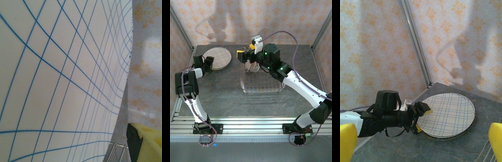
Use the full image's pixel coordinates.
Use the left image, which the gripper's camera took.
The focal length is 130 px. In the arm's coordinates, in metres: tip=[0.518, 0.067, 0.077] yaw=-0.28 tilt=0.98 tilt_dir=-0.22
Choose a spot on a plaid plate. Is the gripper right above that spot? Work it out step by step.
Plaid plate: pixel (49, 83)
Going straight down, the gripper lands at: (49, 115)
Gap right in the image ≈ 0.006 m
Gap up in the image ≈ 0.026 m
Image right, in the arm's axes = (cos(yaw), sin(yaw)) = (cos(-0.28), sin(-0.28)) = (0.961, -0.276)
Image up, in the arm's axes = (-sin(yaw), cos(yaw)) = (0.276, 0.961)
Move = gap right × image right + gap up × image up = 0.006 × (0.961, -0.276) + 0.026 × (0.276, 0.961) = (0.013, 0.023) m
Target = tip + move = (0.518, 0.067) + (0.013, 0.023) = (0.531, 0.090) m
Distance to move = √(0.013² + 0.023²) = 0.026 m
Lined up (within 0.02 m)? 0.026 ≥ 0.02, so no
